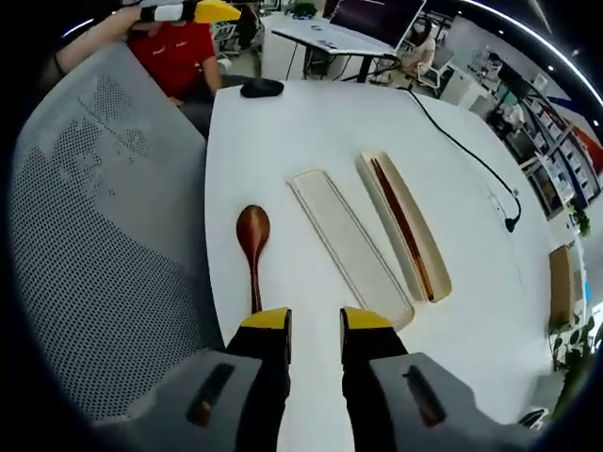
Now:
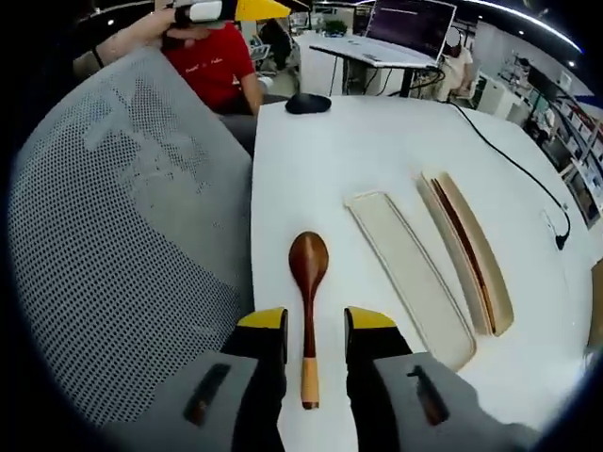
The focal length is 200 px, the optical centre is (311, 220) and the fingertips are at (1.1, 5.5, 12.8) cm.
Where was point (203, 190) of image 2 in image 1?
[159, 173]
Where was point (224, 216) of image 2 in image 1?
[177, 197]
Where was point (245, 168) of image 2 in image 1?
[199, 150]
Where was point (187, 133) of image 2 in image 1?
[145, 120]
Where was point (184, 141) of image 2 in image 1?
[142, 128]
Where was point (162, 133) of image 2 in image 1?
[123, 122]
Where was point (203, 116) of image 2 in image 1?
[161, 104]
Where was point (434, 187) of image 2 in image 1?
[373, 166]
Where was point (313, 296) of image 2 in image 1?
[257, 261]
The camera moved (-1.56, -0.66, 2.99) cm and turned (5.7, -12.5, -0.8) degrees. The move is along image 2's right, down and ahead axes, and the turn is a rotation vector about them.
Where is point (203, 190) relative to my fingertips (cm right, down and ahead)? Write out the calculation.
Same point in image 1: (159, 173)
Lens distortion: too large to triangulate
Depth ~ 19.3 cm
Right of the camera ~ -11.8 cm
Down from the camera ~ -3.3 cm
Offset = (right, down, depth) - fingertips = (-11.8, -3.3, 19.3) - (1.1, 5.5, 12.8) = (-12.9, -8.8, 6.5) cm
If I closed now, would that point be between the fingertips? no
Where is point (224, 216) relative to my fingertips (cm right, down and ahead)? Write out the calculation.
Same point in image 1: (177, 197)
Lens distortion: too large to triangulate
Depth ~ 22.3 cm
Right of the camera ~ -10.4 cm
Down from the camera ~ -0.5 cm
Offset = (right, down, depth) - fingertips = (-10.4, -0.5, 22.3) - (1.1, 5.5, 12.8) = (-11.5, -6.0, 9.5) cm
If I closed now, would that point be between the fingertips? no
